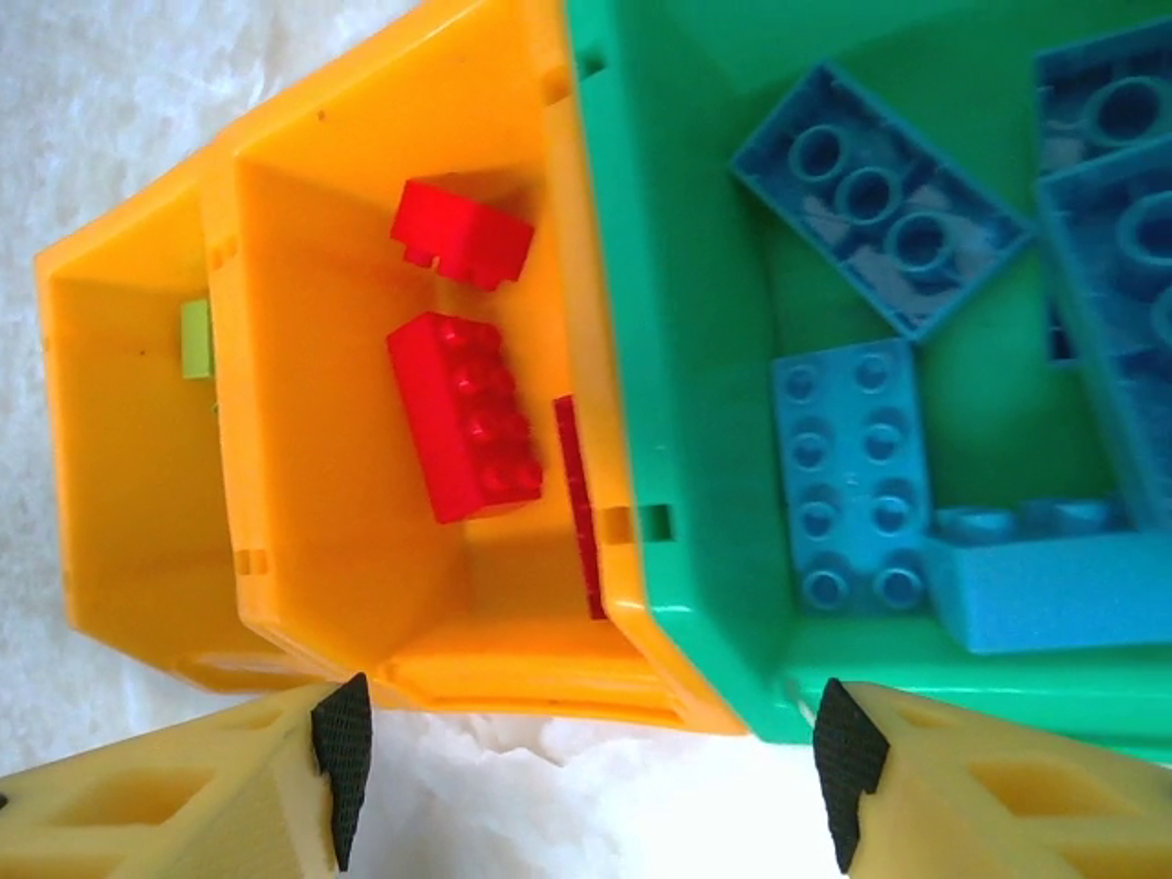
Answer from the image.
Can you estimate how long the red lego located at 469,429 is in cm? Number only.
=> 6.4
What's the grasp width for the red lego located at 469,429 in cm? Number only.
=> 3.6
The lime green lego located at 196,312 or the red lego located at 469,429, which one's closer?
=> red lego
